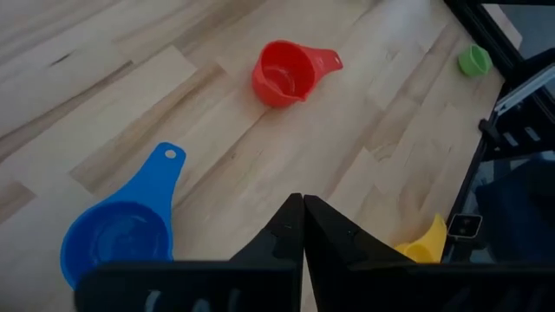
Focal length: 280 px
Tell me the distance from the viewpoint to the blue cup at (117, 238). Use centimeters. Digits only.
25.5
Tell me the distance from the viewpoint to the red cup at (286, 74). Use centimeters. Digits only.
38.2
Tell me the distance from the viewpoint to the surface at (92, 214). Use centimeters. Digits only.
22.3
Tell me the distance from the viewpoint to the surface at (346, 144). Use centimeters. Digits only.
40.9
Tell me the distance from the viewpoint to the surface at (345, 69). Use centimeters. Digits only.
43.8
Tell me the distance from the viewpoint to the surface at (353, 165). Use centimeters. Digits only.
40.6
